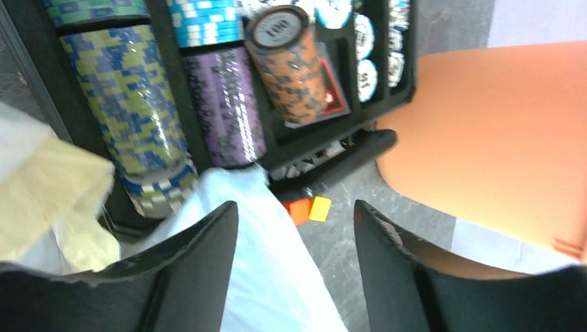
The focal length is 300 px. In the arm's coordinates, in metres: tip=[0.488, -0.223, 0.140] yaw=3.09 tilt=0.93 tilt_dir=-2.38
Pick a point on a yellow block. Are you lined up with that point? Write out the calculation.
Yellow block: pixel (316, 212)
Spot straight below the gripper: (238, 181)
Error right in the picture ≈ 0.121 m
Error up in the picture ≈ -0.073 m
Picture right, in the arm's axes = (cos(yaw), sin(yaw)) = (cos(3.09), sin(3.09)) = (-0.999, 0.052)
Picture up, in the arm's axes = (-sin(yaw), cos(yaw)) = (-0.052, -0.999)
Move = error right × picture right + error up × picture up = 0.121 × (-0.999, 0.052) + (-0.073) × (-0.052, -0.999) = (-0.117, 0.079) m
New position = tip + move = (0.488, -0.223) + (-0.117, 0.079) = (0.371, -0.144) m
Length of the move = √((-0.117)² + 0.079²) = 0.141 m
Lined up (within 0.02 m)? 0.141 ≥ 0.02, so no
